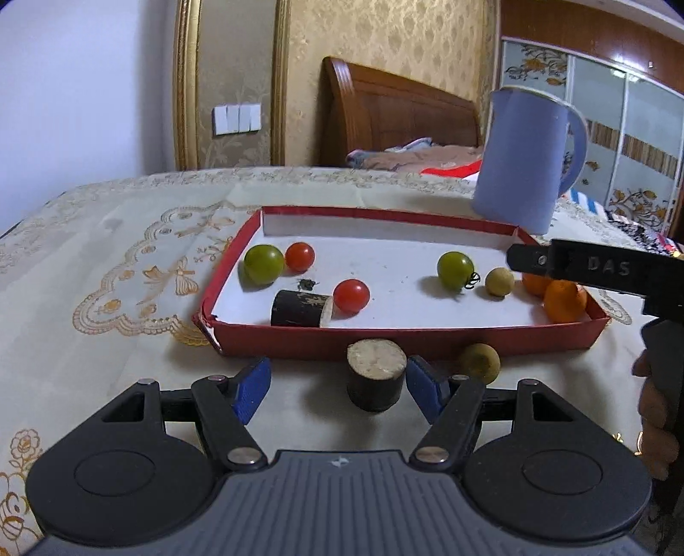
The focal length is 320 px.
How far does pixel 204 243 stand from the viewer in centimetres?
32.3

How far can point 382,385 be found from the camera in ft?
0.522

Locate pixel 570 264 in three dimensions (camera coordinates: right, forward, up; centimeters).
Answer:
(12.5, 13.9, 1.1)

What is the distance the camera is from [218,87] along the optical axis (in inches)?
30.82

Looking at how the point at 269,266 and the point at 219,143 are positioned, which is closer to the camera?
the point at 269,266

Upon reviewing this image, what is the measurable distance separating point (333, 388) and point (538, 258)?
0.480 ft

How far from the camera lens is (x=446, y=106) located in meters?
1.803

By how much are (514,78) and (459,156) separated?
227.5cm

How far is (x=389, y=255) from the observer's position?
1.077 ft

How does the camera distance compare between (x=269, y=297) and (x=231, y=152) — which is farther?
(x=231, y=152)

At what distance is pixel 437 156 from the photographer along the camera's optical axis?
54.27 inches

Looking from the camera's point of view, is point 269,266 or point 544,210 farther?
point 544,210

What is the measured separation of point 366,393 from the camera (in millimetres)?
163

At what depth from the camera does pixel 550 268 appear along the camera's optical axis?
0.149 m

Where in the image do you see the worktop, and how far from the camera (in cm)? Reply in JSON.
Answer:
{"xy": [107, 342], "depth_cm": 19.2}

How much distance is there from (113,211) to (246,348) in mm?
409

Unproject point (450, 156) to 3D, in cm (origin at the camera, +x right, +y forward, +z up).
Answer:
(56.5, 146.2, 64.9)

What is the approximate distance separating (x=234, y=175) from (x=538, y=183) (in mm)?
547

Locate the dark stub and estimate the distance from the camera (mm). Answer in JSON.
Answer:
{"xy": [375, 380], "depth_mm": 157}
